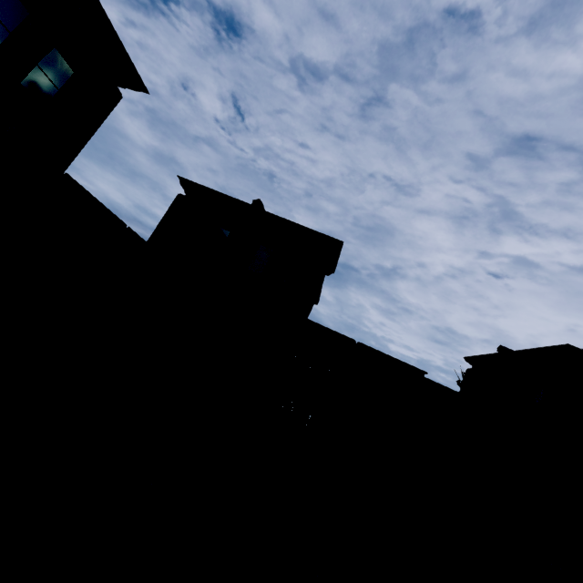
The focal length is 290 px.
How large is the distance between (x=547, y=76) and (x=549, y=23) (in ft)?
36.6

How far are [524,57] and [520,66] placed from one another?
189 cm

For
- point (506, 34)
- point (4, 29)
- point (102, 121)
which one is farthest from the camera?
point (506, 34)

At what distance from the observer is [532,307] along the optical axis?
77.2 meters

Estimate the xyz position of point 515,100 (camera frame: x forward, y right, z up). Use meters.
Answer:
(75.00, 57.54, 49.10)

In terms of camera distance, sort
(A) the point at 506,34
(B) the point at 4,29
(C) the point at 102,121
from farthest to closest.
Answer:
(A) the point at 506,34 > (C) the point at 102,121 > (B) the point at 4,29

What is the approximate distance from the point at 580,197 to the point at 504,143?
2281 centimetres

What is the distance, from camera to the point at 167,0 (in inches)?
2970

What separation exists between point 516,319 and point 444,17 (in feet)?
263

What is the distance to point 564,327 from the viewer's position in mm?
74062

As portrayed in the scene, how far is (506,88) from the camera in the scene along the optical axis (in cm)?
7494

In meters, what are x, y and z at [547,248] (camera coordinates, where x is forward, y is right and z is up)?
(76.31, 66.89, 11.33)

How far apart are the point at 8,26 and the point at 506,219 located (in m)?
98.3

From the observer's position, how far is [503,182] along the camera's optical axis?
79.2 metres

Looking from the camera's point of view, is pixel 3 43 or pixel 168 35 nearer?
pixel 3 43

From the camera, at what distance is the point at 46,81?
1012cm

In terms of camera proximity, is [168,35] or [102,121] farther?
[168,35]

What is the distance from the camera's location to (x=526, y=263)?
78.0m

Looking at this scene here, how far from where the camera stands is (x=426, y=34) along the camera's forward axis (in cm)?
7619

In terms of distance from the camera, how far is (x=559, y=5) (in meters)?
67.1

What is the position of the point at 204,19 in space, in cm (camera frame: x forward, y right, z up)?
(7819, -2333, 7293)

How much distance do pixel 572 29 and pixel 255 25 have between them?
7686cm

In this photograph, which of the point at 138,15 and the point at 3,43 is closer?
the point at 3,43
